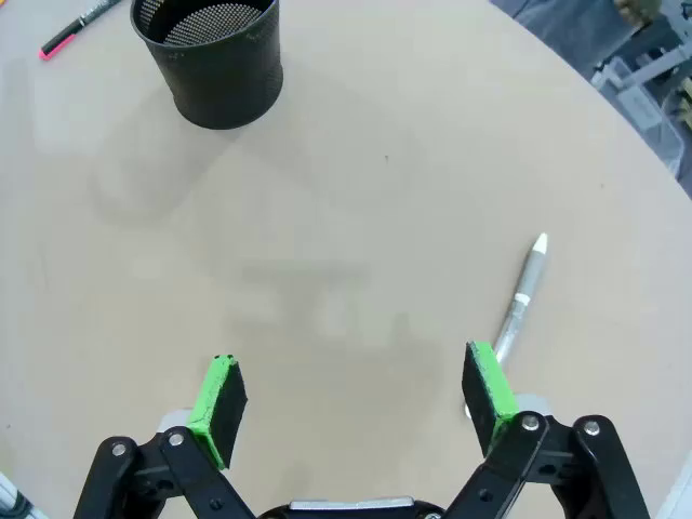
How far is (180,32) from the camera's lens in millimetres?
206

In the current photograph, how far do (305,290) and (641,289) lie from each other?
299mm

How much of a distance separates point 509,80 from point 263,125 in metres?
0.206

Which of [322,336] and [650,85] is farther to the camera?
[650,85]

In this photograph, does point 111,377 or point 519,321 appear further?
point 519,321

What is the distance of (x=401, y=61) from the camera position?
27.2 cm

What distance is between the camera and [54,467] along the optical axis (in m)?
0.210

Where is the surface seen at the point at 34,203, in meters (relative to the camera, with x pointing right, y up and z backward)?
(-0.235, 0.047, -0.225)

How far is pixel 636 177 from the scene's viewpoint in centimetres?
29.8

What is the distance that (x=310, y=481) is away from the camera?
0.781 ft

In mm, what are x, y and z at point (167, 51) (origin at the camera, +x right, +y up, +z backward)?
(-88, 106, -158)

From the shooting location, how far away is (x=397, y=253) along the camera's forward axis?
0.258 meters

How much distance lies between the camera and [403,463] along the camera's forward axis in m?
0.247

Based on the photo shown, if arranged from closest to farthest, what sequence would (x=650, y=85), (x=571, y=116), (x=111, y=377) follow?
1. (x=111, y=377)
2. (x=571, y=116)
3. (x=650, y=85)

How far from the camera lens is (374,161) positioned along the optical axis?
10.30 inches

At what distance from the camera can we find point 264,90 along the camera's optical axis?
0.228 meters

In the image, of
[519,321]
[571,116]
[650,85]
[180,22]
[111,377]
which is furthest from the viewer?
[650,85]

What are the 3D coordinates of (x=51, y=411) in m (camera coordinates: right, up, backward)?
(-0.216, -0.106, -0.215)

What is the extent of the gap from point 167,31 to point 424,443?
324mm

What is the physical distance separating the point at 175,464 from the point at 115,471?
16 mm

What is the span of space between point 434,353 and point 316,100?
194 millimetres

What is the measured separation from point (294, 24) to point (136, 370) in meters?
0.278
